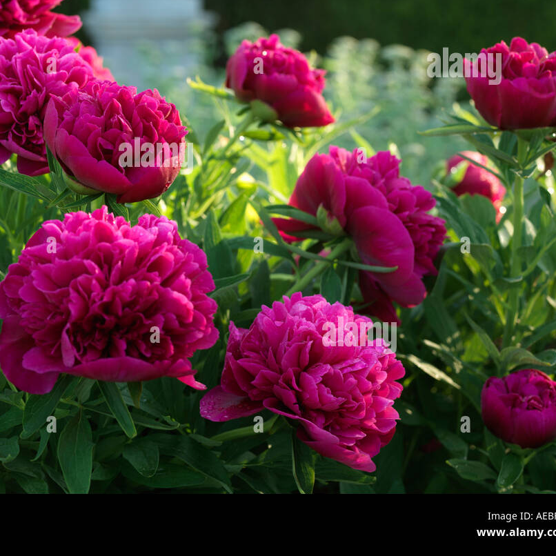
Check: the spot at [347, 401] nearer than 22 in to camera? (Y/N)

N

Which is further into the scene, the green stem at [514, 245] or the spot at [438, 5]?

Looks like the spot at [438, 5].

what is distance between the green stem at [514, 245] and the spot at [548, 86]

Looks like 5.9 in.

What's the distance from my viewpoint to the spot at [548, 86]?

The depth is 40.8 in.

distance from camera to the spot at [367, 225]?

About 41.7 in from the camera.

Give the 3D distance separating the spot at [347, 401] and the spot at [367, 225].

Just about 7.3 in.

